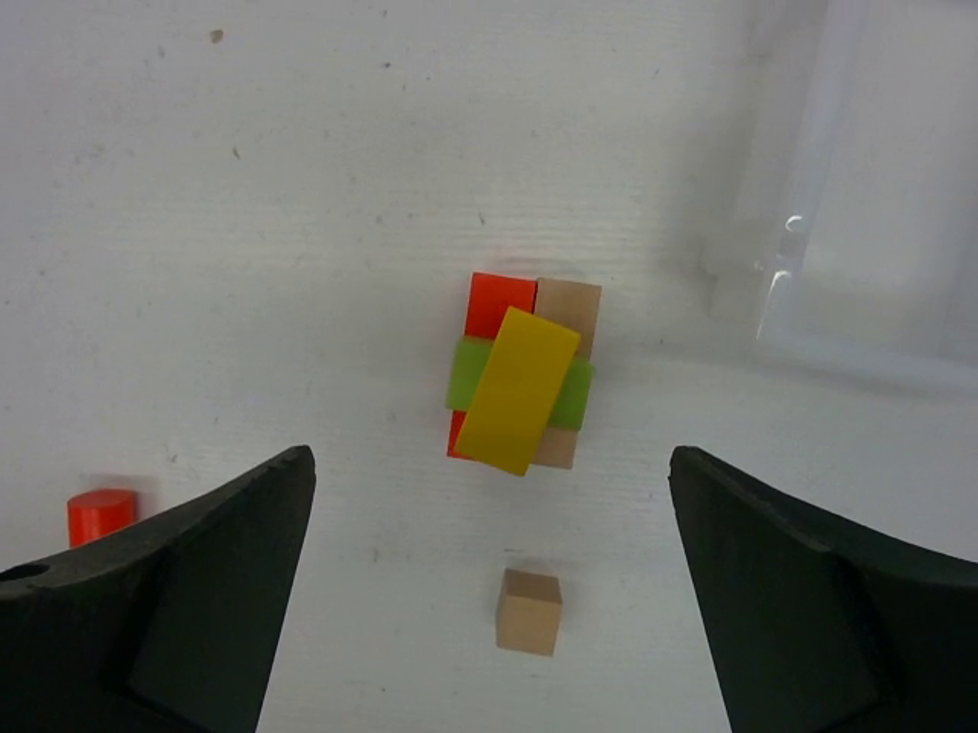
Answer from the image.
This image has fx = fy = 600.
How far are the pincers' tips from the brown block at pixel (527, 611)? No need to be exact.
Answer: roughly 132 mm
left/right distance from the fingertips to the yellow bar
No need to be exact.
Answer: right by 10 mm
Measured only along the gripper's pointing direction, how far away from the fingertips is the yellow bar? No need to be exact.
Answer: roughly 44 mm
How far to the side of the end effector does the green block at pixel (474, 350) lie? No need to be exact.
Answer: left by 8 mm
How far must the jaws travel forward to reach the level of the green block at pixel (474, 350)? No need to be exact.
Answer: roughly 61 mm
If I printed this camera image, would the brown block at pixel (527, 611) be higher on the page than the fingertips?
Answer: no
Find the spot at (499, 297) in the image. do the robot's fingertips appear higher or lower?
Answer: lower
